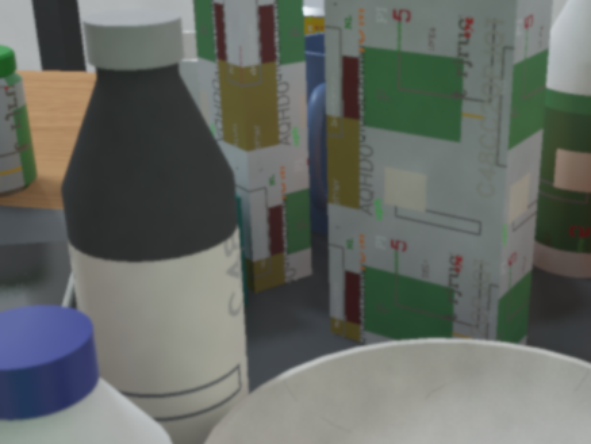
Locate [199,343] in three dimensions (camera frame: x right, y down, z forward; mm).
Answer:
(-32, 40, 313)

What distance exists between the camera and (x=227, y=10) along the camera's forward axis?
0.460 metres

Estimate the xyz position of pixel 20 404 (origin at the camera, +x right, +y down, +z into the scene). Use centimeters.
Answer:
(-6.0, 4.0, 20.6)

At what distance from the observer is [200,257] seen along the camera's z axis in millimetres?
303

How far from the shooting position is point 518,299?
42.1cm

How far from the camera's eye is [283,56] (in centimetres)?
47.4

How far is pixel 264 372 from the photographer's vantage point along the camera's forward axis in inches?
17.00

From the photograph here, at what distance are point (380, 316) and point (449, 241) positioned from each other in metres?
0.058

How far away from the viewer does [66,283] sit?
51.0 centimetres

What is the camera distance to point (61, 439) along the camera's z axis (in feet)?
0.688

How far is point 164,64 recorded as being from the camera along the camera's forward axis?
29.1 cm

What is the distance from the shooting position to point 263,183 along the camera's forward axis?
490mm

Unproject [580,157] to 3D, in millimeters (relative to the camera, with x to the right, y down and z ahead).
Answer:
(152, -34, 489)
